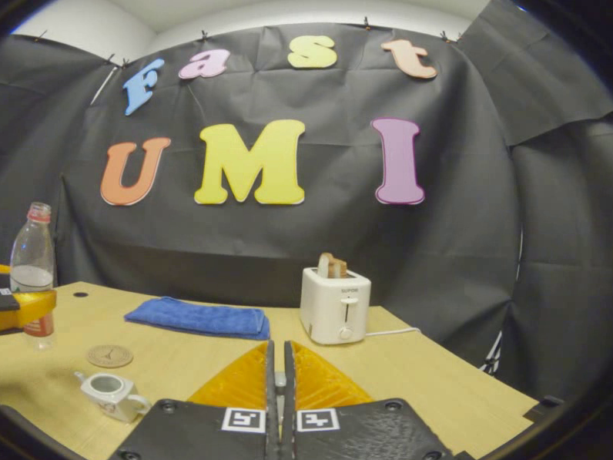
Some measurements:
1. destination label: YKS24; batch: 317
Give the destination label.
YKS24
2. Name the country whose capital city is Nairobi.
Nairobi is the capital of Kenya.
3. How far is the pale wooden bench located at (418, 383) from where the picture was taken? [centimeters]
~31.0 centimetres.
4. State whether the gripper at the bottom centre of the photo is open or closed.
The gripper is closed, or very nearly so.
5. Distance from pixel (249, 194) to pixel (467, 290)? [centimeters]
~78.1 centimetres.
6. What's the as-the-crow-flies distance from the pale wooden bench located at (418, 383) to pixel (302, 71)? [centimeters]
~114.2 centimetres.
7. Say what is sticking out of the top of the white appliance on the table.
Slices of bread are sticking out of the top of the white toaster.
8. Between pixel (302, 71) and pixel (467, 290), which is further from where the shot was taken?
Pixel (302, 71).
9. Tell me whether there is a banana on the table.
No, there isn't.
